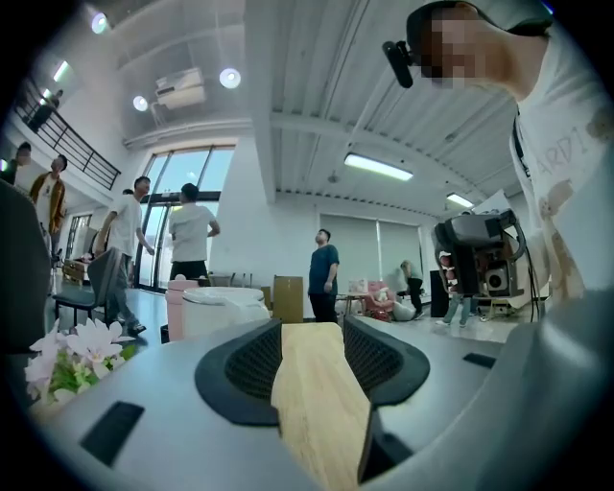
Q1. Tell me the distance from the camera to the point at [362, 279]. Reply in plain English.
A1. From the lens, the point at [362, 279] is about 2.4 m away.

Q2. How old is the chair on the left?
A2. Can't tell from the photo

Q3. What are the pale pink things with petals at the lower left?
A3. Flowers

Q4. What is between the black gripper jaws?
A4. A light wooden piece

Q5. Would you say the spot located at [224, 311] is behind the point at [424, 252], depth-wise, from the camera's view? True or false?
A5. False

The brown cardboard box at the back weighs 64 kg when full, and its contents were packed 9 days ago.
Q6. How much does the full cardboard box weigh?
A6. The full cardboard box weighs 64 kg.

